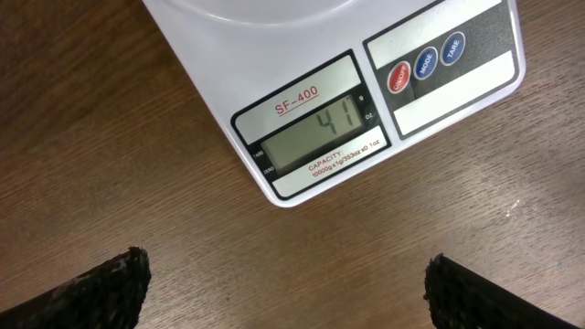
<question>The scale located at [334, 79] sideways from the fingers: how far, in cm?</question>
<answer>right 2.1</answer>
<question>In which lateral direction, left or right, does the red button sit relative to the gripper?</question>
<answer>right</answer>
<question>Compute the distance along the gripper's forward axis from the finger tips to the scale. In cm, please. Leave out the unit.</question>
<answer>7.8</answer>
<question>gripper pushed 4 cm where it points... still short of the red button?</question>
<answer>yes</answer>
